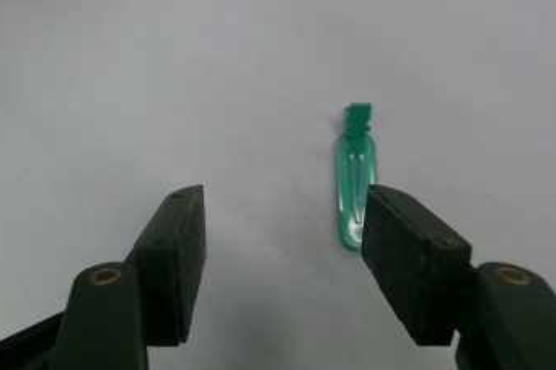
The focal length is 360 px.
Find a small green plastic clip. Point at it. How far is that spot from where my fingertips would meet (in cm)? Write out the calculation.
Where the fingertips would meet: pixel (285, 214), depth ≈ 11.2 cm
Small green plastic clip: pixel (356, 183), depth ≈ 13.3 cm
Forward = object depth − fingertip depth = 13.3 − 11.2 = 2.1 cm
Right of the fingertips ≈ 2.8 cm
Down from the fingertips ≈ -1.0 cm
Straight-line distance = √(forward² + right² + down²) = √(2.1² + 2.8² + (-1.0)²) = 3.6 cm
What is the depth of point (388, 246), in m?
0.086
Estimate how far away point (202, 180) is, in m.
0.139
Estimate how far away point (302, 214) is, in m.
0.134
